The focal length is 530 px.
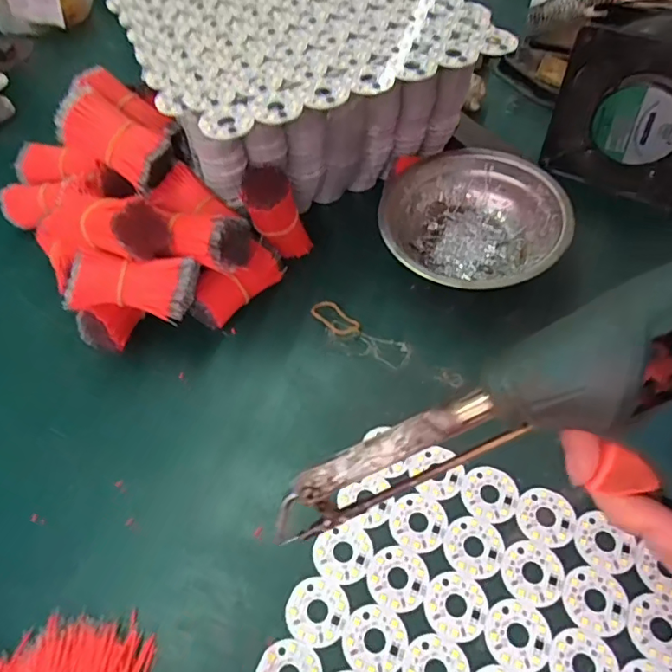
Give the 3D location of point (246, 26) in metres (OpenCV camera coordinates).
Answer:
(-0.062, -0.214, 0.369)

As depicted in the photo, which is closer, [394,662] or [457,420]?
[457,420]

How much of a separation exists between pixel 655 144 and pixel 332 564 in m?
0.361

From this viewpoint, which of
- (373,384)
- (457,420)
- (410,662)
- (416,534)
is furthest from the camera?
(373,384)

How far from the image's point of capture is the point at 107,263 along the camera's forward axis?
0.322 m

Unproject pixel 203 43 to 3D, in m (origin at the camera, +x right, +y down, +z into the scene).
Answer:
(-0.089, -0.196, 0.357)

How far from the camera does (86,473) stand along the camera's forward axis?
1.027 feet

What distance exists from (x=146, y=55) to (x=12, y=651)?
35.4 centimetres

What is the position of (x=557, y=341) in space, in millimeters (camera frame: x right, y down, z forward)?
(80, 2, 192)

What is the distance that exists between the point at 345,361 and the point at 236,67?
199 mm

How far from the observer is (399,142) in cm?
42.2

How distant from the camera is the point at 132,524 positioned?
0.295 metres

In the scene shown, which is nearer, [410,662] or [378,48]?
[410,662]

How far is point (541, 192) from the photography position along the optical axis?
1.257 feet

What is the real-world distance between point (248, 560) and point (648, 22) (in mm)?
427

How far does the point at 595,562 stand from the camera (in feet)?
0.900

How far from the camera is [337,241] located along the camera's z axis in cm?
43.0

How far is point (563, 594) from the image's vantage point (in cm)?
26.6

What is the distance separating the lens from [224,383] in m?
0.347

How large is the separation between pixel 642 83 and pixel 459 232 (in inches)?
6.07

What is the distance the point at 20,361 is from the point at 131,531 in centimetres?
15.0

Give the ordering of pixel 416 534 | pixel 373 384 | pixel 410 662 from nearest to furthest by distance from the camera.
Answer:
pixel 410 662 < pixel 416 534 < pixel 373 384

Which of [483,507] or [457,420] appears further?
[483,507]
